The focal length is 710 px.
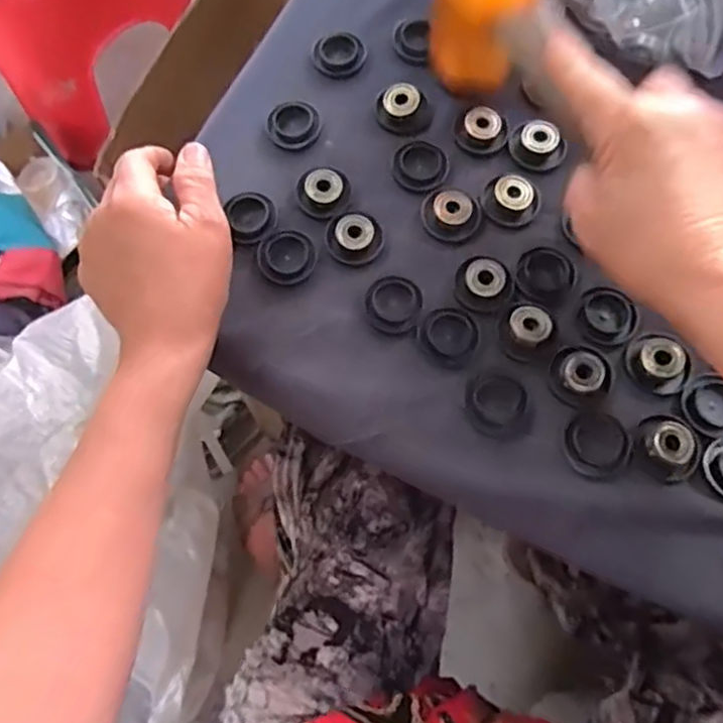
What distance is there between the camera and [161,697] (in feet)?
2.242

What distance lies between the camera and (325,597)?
44.4 cm

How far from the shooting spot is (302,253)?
1.321 feet

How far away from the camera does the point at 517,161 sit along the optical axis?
1.389 ft

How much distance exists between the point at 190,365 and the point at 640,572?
9.76 inches

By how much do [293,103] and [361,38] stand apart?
0.063m

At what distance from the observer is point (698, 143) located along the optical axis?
284 mm

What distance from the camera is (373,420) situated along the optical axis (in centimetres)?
38.5

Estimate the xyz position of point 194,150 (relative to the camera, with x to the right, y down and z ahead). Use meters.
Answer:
(-0.093, -0.117, 0.386)

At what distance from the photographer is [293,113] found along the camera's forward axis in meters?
0.435

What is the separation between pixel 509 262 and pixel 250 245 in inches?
5.84

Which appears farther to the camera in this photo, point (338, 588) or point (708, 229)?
point (338, 588)

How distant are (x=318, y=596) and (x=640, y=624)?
22.0cm

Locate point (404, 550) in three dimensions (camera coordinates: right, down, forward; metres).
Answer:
(0.026, 0.115, 0.445)

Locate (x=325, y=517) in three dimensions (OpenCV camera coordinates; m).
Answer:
(-0.023, 0.097, 0.449)

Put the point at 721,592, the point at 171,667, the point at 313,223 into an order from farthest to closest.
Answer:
1. the point at 171,667
2. the point at 313,223
3. the point at 721,592

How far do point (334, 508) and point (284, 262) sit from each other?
156mm

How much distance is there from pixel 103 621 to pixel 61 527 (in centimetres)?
4.6

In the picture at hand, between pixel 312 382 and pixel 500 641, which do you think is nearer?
pixel 312 382

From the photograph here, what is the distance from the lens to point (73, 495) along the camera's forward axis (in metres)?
0.327

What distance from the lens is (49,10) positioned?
2.674 ft

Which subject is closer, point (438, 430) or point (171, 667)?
point (438, 430)

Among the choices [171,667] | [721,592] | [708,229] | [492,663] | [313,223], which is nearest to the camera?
[708,229]
